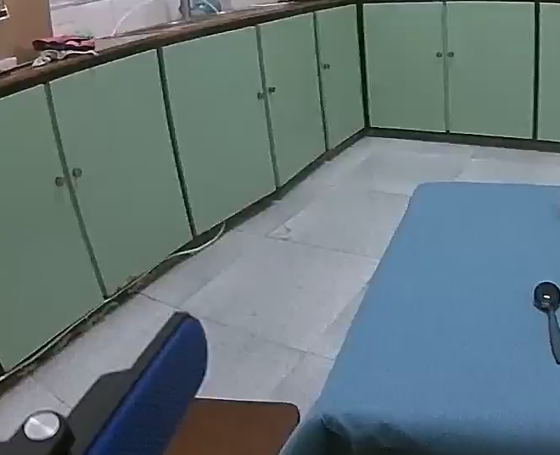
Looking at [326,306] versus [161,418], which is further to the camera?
[326,306]

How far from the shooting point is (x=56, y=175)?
1401 mm

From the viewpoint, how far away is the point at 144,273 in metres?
1.743

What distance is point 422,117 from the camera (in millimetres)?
2635

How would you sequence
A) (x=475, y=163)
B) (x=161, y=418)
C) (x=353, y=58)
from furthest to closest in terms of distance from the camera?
(x=353, y=58), (x=475, y=163), (x=161, y=418)

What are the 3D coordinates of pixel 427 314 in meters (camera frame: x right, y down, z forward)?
(0.176, 0.109, 0.617)

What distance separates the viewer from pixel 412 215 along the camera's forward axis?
85.9 centimetres

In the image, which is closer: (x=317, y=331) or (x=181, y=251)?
(x=317, y=331)

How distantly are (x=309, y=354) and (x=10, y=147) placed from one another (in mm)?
963

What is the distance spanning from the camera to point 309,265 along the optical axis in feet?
5.732

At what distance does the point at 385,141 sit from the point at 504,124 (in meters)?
0.657

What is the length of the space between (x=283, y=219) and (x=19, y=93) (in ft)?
3.770

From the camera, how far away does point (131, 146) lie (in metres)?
1.607

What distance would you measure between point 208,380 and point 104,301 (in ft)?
1.657

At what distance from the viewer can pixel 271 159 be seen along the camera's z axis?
2191mm

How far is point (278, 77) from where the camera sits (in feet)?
6.962

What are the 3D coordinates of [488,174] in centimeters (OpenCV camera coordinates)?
(92.0, -23.0, 218.0)

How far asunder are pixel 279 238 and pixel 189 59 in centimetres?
72.0

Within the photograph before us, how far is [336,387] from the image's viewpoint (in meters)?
0.537

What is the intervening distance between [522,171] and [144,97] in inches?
63.84

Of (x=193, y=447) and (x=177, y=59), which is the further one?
(x=177, y=59)

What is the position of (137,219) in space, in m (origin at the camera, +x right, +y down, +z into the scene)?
(-0.472, -0.020, 1.681)

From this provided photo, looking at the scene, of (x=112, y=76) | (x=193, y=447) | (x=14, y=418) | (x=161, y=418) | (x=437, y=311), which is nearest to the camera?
(x=161, y=418)
